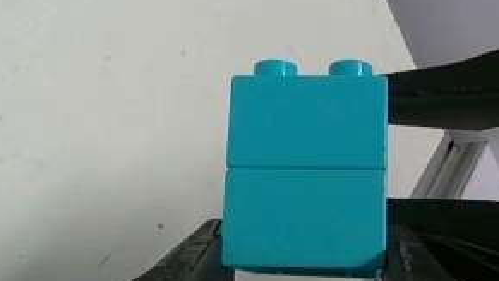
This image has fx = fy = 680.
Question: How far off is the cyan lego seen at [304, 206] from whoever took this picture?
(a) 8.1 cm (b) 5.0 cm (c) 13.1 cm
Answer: c

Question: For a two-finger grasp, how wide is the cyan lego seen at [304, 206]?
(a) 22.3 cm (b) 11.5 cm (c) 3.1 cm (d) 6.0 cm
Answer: c

